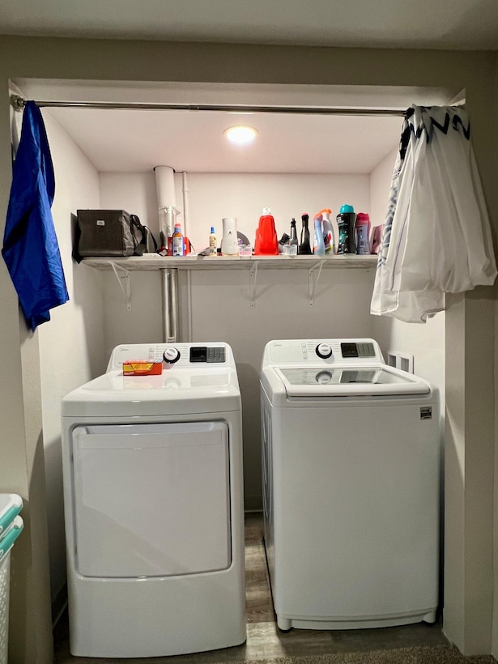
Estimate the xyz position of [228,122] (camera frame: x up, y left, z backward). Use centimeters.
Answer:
(109, 11, -194)

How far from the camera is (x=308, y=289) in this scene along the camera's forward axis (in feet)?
8.64

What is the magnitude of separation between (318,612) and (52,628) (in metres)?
1.09

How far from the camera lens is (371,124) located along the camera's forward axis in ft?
6.50

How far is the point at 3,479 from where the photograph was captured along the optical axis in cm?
133

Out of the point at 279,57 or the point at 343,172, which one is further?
the point at 343,172

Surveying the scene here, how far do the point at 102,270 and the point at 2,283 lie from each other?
1.19m

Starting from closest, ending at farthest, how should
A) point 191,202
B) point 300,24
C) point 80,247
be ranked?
point 300,24, point 80,247, point 191,202

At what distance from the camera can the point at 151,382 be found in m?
1.68

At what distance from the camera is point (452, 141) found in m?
1.36

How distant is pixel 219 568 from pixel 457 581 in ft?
3.10

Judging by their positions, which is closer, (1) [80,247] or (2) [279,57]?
(2) [279,57]

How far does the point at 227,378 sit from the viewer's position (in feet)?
5.70

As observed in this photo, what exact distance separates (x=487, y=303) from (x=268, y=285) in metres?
1.43

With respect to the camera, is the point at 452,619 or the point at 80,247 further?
the point at 80,247

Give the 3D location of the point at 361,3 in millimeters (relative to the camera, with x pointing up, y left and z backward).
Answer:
(1032, -354, -1182)

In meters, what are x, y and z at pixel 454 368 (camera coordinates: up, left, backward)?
(-0.15, -0.82, -1.47)

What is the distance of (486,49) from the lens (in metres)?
1.40

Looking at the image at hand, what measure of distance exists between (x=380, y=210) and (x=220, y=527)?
2.14 m

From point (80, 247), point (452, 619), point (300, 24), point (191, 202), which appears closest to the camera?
point (300, 24)

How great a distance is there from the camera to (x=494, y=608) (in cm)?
142

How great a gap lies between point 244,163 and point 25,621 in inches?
101

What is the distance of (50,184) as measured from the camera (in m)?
1.46
